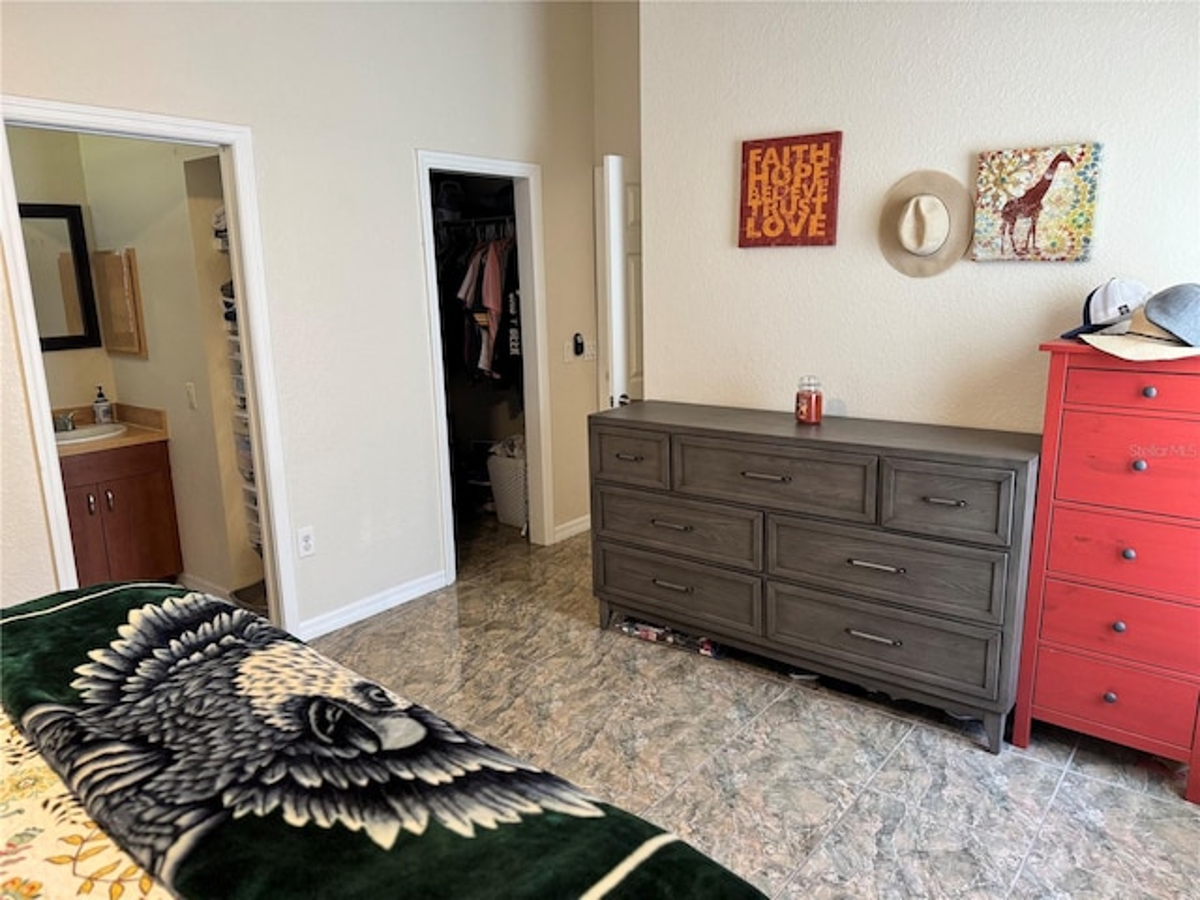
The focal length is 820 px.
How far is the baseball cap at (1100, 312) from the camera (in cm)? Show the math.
Opposite edges: (1069, 339), (1130, 278)
Real size ~ 24.9 cm
Apparent size = sqrt((1130 - 1069)**2 + (339 - 278)**2) = 86 px
Depth = focal length * real size / apparent size = 820 * 24.9 / 86 = 237.4 cm
